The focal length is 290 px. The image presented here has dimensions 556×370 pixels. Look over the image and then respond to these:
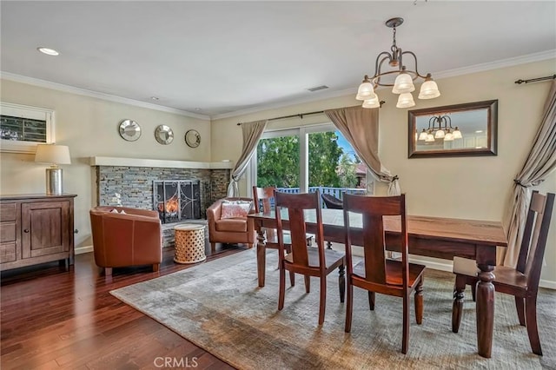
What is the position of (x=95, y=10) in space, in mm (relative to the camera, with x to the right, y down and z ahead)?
(-1408, -1347, 2256)

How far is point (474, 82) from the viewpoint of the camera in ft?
11.3

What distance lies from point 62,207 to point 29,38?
192cm

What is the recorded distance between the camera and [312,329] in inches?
85.6

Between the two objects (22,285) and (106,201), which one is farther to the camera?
(106,201)

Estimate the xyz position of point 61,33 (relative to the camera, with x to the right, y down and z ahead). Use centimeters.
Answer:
(-194, -136, 261)

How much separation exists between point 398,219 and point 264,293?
1.43 m

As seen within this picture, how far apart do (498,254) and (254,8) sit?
3.56m

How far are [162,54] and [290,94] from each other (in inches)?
81.4

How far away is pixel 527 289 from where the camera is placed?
1.83 m

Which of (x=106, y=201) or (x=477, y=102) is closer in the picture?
(x=477, y=102)

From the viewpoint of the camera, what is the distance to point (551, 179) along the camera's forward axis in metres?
3.04

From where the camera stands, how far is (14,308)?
2537 mm

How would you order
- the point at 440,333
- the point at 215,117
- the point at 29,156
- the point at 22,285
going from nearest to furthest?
the point at 440,333, the point at 22,285, the point at 29,156, the point at 215,117

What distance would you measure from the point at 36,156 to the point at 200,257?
2.44 metres

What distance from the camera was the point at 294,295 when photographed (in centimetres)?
279

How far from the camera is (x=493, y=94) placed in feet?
10.9

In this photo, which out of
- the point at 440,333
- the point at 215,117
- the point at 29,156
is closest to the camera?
the point at 440,333

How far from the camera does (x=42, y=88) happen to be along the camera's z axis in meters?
3.98

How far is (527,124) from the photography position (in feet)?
10.3

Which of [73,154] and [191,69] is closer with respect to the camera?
[191,69]

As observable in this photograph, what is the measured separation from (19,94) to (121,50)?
1.95m

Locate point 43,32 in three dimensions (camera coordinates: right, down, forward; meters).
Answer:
(-2.09, -1.36, 2.60)
